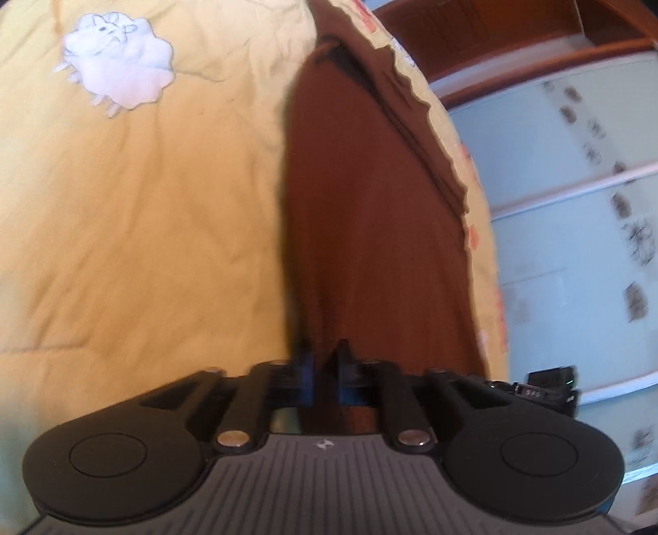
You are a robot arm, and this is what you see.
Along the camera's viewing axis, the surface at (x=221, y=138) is 14.8 centimetres out.
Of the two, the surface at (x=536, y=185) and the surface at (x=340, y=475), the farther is the surface at (x=536, y=185).
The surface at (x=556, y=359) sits 88.2 centimetres from the camera.
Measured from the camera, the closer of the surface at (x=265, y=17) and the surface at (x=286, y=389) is the surface at (x=286, y=389).
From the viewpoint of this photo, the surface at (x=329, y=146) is 21.7 centimetres away.
